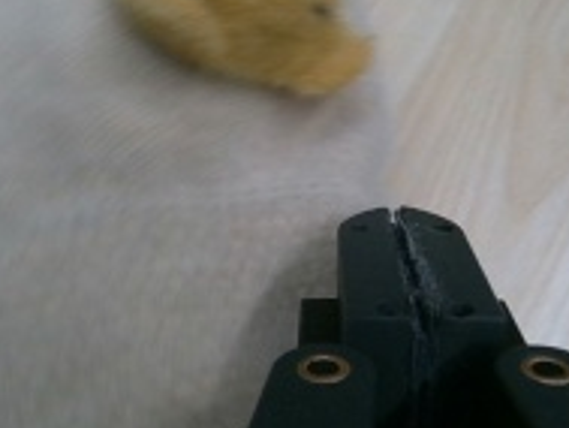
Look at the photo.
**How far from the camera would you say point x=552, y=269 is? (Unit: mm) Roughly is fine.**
The depth is 149mm.

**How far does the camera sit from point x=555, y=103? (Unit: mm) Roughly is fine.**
It's about 169mm away.

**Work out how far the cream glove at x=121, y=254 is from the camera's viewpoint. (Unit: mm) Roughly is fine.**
The cream glove at x=121, y=254 sits about 120mm away.

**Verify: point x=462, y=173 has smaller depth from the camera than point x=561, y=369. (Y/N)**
N.

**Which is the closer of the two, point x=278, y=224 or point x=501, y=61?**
Point x=278, y=224 is closest.

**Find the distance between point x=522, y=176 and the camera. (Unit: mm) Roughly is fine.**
158mm or so.

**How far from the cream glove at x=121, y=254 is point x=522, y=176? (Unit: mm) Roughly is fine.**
That's roughly 98mm.

